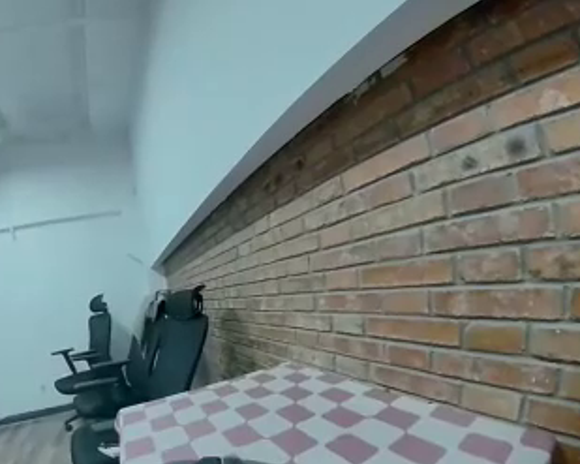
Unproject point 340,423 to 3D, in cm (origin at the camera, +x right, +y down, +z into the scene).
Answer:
(11.8, 36.6, 48.4)

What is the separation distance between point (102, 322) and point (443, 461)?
2756mm

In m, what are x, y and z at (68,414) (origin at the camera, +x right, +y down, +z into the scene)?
(-2.248, 1.773, 1.918)

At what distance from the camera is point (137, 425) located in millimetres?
504

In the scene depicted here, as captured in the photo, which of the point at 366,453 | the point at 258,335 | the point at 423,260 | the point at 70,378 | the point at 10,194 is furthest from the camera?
the point at 10,194

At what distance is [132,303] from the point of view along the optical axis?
2.724 m

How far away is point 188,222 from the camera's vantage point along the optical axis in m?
1.454

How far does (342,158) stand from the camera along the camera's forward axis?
2.436 feet

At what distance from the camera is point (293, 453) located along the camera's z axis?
0.389 metres

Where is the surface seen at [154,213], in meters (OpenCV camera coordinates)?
(-1.083, -0.195, 2.198)

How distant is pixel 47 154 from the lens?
8.549 ft

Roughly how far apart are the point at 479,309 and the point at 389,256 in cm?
21.9

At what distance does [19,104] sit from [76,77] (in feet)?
2.199

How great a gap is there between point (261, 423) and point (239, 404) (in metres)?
0.126

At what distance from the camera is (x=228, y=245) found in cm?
136.3

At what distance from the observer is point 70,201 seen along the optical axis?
2.624 m

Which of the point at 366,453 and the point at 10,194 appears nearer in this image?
the point at 366,453

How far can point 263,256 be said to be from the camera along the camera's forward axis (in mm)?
1087

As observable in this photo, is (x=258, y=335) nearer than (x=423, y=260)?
No

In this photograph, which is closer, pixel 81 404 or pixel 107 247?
pixel 81 404

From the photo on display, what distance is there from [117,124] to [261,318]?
122.23 inches

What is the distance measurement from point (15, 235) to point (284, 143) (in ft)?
10.345

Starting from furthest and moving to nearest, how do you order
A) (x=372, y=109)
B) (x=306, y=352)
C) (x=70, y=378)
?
(x=70, y=378)
(x=306, y=352)
(x=372, y=109)
